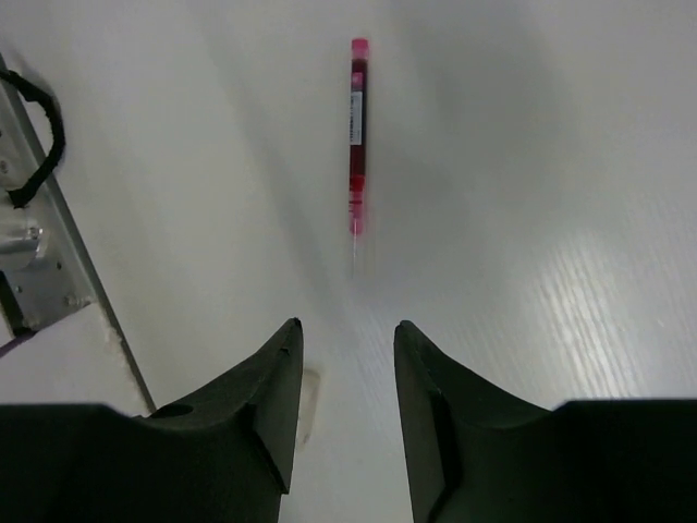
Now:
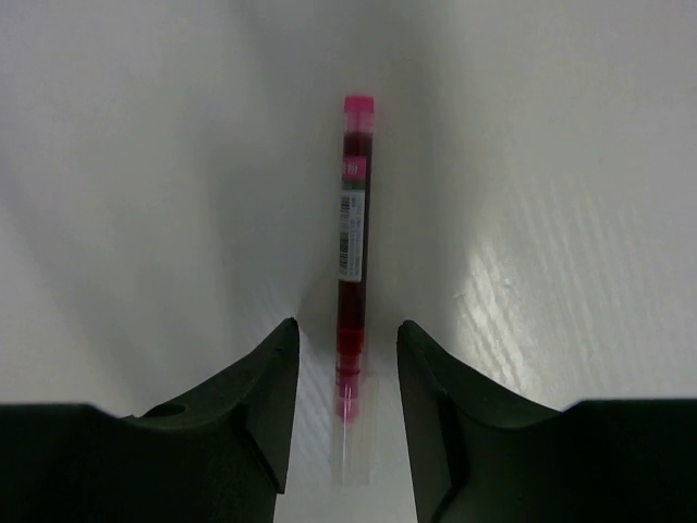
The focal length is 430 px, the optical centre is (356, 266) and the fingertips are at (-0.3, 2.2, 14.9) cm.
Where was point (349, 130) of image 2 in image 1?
[353, 59]
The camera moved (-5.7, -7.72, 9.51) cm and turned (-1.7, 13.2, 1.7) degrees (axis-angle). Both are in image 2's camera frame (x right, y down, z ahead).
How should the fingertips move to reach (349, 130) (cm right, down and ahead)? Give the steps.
Match in image 1: (353, 59)
Lens distortion: small
Without the rotation = (353, 59) rotated by (1.7, -13.2, -1.7) degrees = (244, 38)
Parallax in x = 244 - 349 = -105 px
Pixels from centre = 244 - 356 = -112 px
Depth = (focal length · move right - pixels from centre · move ahead) / parallax = (430 · (-5.7) - (-112) · 9.51) / (-105) = (-2451 - (-1065.12)) / (-105) = -1385.88 / (-105) = 13.2 cm
Right of the camera = (x - centre x) · depth / focal length = (349 - 356) · 13.2 / 430 = -0.2 cm
Down from the camera = (y - centre y) · depth / focal length = (130 - 266) · 13.2 / 430 = -4.2 cm
Offset = (right, down, depth) - fingertips = (-0.2, -4.2, 13.2) - (-0.3, 2.2, 14.9) = (0.1, -6.4, -1.7) cm
Between the fingers? no
